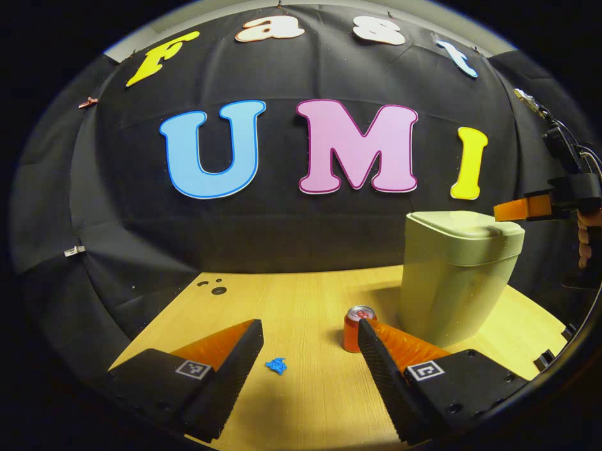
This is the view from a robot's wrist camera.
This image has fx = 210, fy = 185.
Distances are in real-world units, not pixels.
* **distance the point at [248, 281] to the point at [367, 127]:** 68.4 centimeters
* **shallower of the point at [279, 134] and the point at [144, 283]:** The point at [279, 134]
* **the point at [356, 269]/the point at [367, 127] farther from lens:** The point at [356, 269]
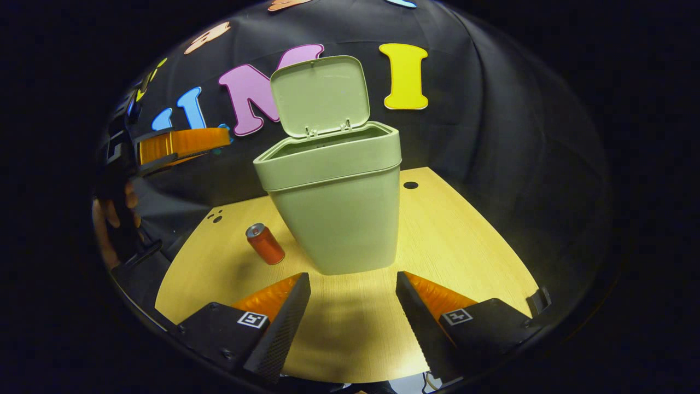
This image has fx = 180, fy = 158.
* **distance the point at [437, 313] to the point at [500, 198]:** 72.6 centimeters
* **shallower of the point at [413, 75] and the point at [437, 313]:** The point at [437, 313]
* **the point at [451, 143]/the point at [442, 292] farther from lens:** The point at [451, 143]
